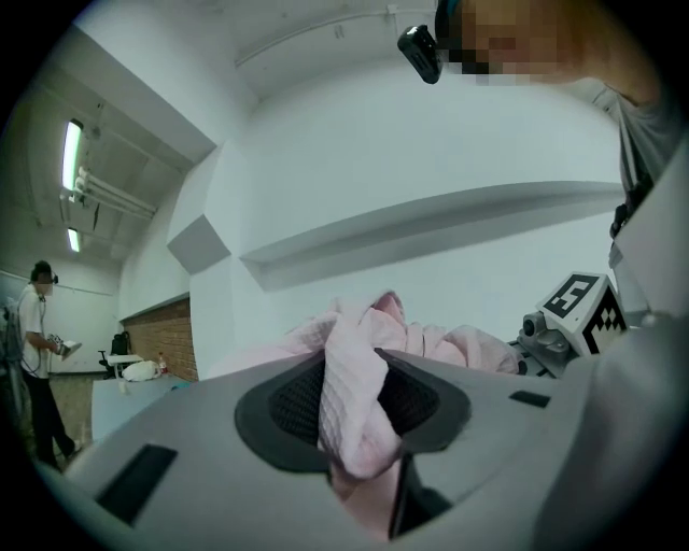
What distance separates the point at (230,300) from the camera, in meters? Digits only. 0.548
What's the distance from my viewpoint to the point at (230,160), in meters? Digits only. 0.614
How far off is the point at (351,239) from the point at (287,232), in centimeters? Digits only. 25.4
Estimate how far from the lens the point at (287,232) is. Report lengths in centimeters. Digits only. 55.8
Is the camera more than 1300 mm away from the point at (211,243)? nope
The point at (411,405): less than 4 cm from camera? nope
